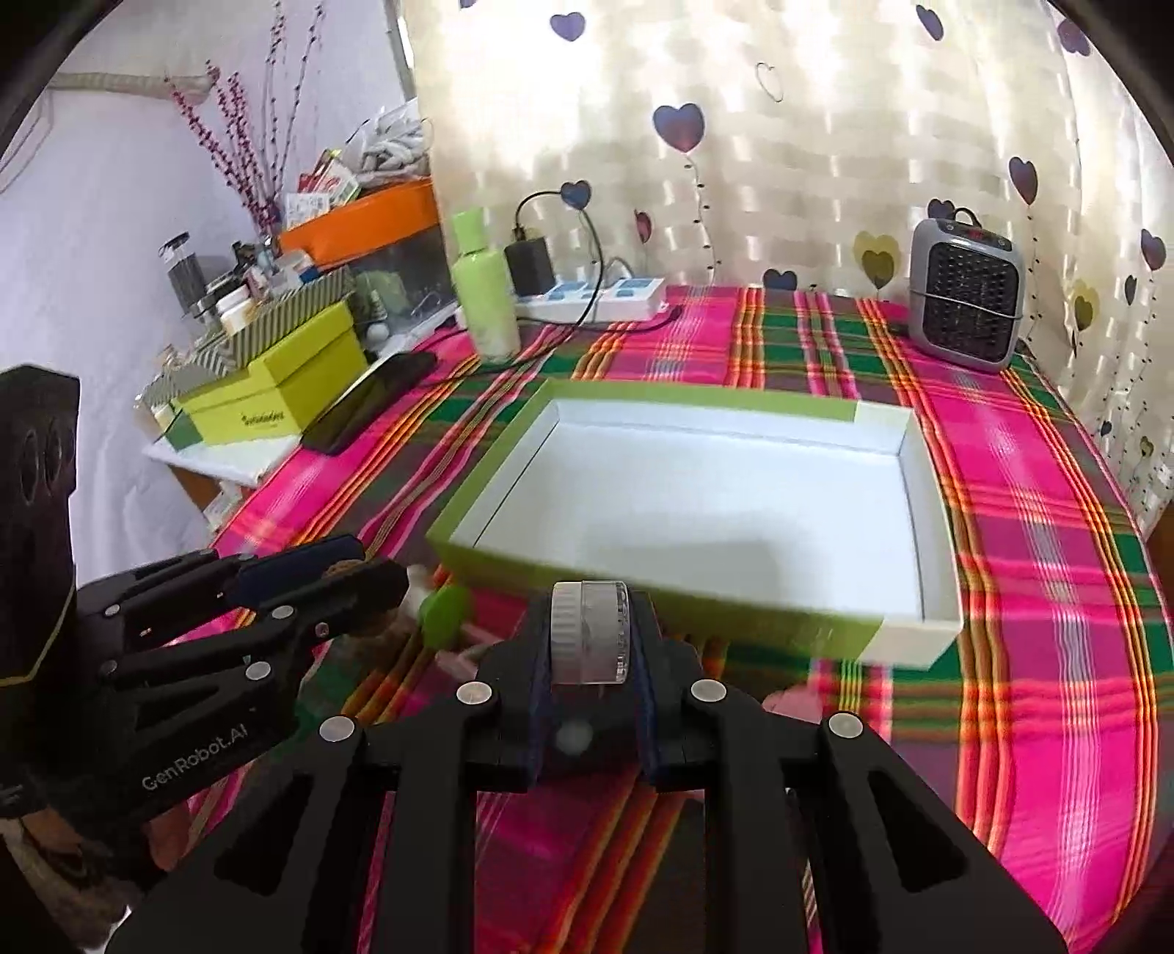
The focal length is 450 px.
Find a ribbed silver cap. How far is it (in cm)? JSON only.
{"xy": [591, 643], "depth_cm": 10.2}
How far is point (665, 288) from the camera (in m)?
0.516
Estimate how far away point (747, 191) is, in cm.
42.4
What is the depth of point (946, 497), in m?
0.205
